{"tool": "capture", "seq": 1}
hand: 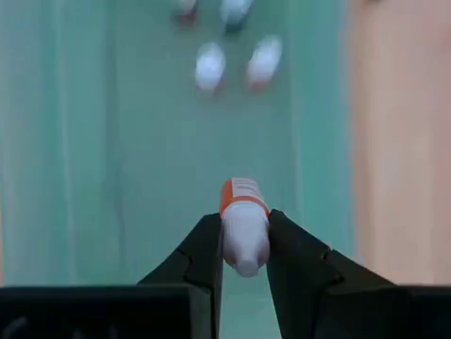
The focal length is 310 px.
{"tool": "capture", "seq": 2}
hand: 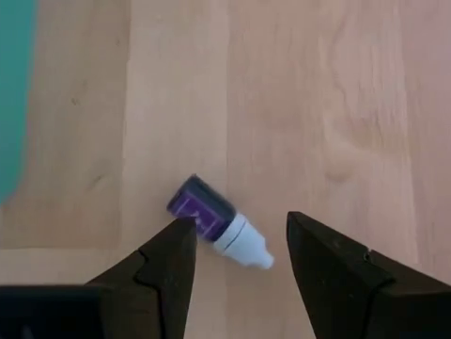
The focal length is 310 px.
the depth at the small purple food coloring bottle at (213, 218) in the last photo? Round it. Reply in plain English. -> Roughly 12 cm.
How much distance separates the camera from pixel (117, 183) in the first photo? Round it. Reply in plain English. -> Looks like 22 cm.
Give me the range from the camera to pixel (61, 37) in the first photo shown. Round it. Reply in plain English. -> 21 cm or so.
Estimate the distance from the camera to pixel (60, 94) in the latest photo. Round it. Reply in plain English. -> About 13 cm.
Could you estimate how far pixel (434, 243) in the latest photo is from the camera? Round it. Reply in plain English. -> 15 cm from the camera.
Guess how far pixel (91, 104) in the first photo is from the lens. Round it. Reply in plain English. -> 21 cm.
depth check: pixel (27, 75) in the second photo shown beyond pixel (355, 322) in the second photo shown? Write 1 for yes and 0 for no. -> 1
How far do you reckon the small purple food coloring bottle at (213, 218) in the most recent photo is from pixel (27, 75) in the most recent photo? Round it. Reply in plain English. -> Around 10 cm.
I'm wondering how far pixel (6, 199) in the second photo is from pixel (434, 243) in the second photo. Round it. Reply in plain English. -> Close to 20 cm.
